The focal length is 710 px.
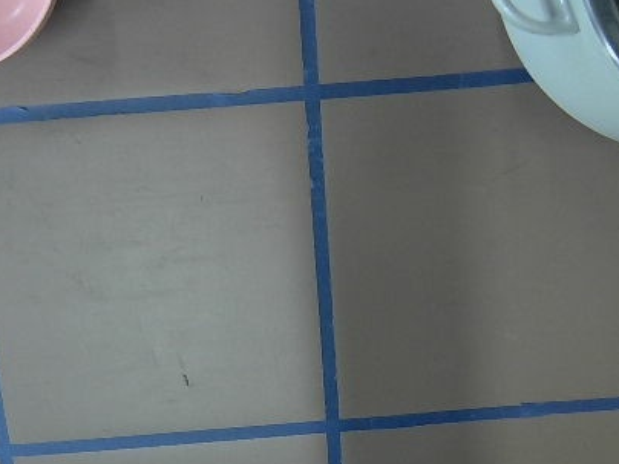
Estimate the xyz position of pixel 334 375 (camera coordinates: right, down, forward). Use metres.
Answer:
(0.018, 0.103, 0.503)

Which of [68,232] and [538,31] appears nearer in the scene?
[538,31]

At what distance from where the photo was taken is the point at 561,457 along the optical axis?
521mm

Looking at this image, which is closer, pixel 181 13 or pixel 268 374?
pixel 181 13

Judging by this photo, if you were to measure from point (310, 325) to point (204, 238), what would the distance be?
9.6 centimetres

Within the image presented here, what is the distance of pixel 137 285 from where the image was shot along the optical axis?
1.593ft

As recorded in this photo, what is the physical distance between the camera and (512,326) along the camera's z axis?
19.73 inches

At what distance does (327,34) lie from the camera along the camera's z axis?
1.510 feet

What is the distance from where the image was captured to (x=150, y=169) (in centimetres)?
47.1

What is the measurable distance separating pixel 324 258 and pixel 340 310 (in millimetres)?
39

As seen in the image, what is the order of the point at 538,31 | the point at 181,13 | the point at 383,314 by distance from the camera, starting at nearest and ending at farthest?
the point at 538,31 → the point at 181,13 → the point at 383,314

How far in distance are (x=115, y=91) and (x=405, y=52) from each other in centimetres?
19.0

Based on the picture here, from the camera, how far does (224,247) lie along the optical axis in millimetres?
483

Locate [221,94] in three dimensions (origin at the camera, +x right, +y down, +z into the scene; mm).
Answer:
(-58, -90, 464)

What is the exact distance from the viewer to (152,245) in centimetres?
48.1

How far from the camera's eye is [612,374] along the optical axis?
20.09 inches

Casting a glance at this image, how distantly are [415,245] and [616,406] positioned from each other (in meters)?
0.19

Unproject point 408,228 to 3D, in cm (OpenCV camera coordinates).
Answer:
(6.7, -0.2, 48.5)

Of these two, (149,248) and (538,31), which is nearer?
(538,31)

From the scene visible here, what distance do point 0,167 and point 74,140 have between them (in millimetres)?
53

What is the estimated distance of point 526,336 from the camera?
50.3 cm

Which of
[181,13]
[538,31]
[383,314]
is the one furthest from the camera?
[383,314]

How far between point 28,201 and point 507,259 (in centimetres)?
32.8
